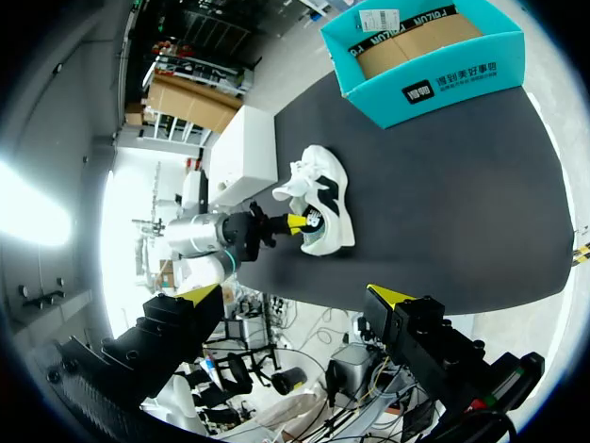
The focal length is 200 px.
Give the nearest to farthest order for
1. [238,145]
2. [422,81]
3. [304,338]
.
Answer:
[422,81], [238,145], [304,338]

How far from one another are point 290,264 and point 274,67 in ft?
9.798

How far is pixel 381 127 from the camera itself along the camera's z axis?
397 mm

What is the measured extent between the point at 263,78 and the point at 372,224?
318.1cm

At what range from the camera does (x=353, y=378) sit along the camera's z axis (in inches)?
33.06

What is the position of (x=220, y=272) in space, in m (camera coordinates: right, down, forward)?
(-0.183, 0.126, 0.453)

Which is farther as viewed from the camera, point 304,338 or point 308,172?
point 304,338

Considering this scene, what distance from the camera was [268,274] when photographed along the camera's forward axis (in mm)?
723

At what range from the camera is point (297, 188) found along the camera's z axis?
415 millimetres

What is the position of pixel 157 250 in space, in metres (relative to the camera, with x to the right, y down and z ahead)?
(-2.936, 0.630, 3.521)

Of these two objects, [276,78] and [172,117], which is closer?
[276,78]

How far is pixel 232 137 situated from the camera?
2.478 feet

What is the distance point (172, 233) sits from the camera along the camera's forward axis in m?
0.462

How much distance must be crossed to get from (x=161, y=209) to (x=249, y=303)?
2.980 meters

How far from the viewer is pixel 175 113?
284.8 cm

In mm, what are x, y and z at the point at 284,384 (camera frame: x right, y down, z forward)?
(-100, 1492, 1378)

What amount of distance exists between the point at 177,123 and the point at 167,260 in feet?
10.523

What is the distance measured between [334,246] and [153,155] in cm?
527.6

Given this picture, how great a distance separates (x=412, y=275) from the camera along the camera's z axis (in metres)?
0.339

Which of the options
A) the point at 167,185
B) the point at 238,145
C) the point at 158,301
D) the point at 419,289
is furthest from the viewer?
the point at 167,185

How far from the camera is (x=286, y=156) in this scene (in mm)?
667

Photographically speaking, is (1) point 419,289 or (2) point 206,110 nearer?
(1) point 419,289

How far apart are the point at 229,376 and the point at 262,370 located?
679 mm
